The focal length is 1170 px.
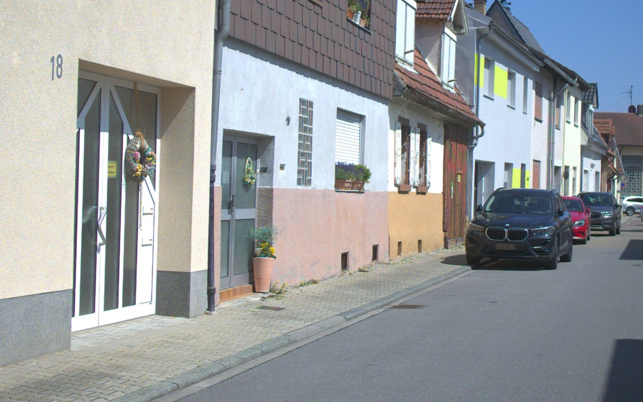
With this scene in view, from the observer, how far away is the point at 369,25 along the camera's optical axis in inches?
785

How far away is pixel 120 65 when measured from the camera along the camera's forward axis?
35.1 feet

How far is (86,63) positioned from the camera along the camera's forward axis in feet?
33.2

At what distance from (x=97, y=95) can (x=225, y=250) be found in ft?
10.2

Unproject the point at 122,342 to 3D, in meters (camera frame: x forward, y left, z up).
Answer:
(10.77, 1.84, -1.29)

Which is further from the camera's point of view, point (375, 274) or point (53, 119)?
point (375, 274)

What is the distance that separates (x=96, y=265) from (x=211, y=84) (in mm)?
2553

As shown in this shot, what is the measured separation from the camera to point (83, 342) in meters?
10.6

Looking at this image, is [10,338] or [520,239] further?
[520,239]

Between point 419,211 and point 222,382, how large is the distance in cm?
1541

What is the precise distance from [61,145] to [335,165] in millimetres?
8845

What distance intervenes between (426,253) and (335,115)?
774 centimetres

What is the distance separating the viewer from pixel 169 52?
11685 mm

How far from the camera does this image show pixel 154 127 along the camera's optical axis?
12.8m

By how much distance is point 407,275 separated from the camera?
20.1 m

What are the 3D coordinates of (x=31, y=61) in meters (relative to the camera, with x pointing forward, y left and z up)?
(9.19, 2.28, 1.09)

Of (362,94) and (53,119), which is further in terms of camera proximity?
(362,94)

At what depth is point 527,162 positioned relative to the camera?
38.4 m

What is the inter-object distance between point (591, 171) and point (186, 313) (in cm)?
4621

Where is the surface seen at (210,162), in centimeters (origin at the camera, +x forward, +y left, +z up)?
(1285, 122, 42)

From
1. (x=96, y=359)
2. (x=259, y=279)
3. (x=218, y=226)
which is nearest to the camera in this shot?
(x=96, y=359)

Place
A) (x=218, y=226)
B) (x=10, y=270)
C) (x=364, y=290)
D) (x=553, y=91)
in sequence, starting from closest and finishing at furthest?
(x=10, y=270) < (x=218, y=226) < (x=364, y=290) < (x=553, y=91)

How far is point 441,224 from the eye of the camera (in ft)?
88.0
